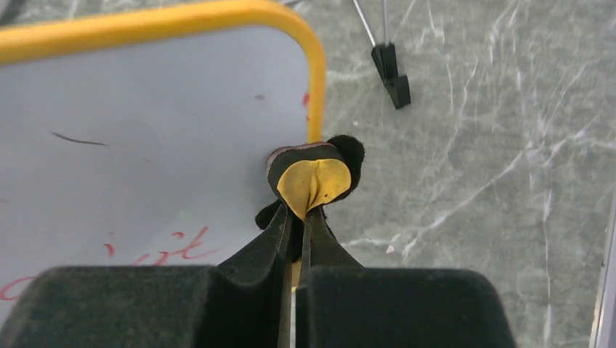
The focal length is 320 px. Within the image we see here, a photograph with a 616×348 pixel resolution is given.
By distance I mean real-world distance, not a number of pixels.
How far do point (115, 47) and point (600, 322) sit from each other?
419 millimetres

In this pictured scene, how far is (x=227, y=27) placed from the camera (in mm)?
92

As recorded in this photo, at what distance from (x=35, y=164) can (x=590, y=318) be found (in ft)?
1.38

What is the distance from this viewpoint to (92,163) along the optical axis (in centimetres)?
10.7

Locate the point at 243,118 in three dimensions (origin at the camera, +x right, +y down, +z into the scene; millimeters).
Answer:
(-26, -20, 117)

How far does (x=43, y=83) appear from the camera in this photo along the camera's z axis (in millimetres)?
85

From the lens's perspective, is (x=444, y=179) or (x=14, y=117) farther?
(x=444, y=179)

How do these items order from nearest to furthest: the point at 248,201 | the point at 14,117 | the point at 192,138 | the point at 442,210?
the point at 14,117, the point at 192,138, the point at 248,201, the point at 442,210

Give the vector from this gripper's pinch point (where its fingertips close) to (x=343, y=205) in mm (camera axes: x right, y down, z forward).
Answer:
(36, 15, 173)

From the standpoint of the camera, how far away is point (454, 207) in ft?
1.04

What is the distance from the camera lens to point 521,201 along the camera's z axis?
0.31 meters

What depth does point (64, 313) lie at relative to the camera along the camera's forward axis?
0.03 m

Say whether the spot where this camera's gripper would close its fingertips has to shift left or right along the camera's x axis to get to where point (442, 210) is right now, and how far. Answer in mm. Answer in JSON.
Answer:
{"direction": "right", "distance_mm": 135}

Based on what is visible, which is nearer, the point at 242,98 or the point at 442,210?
the point at 242,98

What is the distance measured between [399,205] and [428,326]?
0.984ft

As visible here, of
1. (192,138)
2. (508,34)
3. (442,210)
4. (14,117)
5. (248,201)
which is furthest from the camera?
(508,34)

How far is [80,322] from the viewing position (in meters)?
0.03

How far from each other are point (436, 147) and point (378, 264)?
135mm

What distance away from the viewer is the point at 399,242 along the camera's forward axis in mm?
313

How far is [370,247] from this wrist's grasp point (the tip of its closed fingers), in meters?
0.18

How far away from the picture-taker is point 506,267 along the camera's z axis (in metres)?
0.30

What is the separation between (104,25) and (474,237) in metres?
0.33

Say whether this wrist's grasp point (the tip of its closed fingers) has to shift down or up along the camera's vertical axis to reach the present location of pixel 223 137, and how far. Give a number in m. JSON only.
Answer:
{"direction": "up", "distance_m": 0.032}

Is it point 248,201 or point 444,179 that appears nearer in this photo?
point 248,201

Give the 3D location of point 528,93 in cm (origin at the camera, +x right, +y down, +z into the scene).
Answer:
(22.9, -8.5, 33.3)

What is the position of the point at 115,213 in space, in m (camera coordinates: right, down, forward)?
(-0.080, 0.017, 0.126)

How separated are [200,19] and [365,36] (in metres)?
0.30
